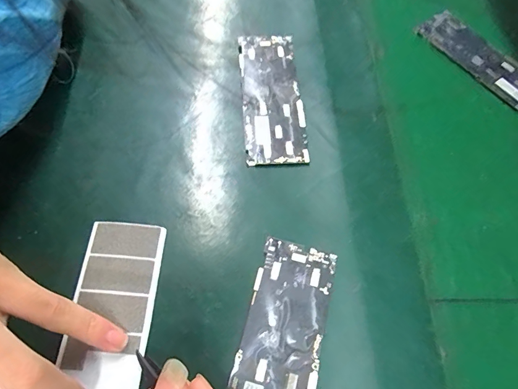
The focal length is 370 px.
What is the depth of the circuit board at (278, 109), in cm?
28.0
